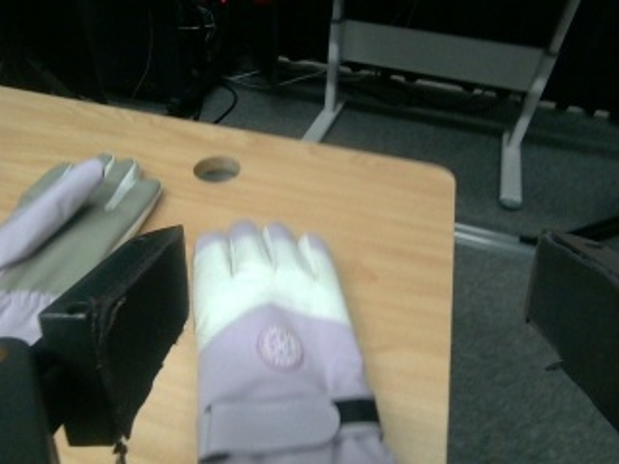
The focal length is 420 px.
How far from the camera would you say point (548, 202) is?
Somewhere near 1.45m.
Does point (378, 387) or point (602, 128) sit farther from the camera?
That's point (602, 128).
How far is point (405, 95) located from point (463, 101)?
Just about 0.28m.
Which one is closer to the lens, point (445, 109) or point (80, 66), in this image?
Point (80, 66) is the nearer one.
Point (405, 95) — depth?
The depth is 1.99m.
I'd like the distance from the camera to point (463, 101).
Around 1.98m.
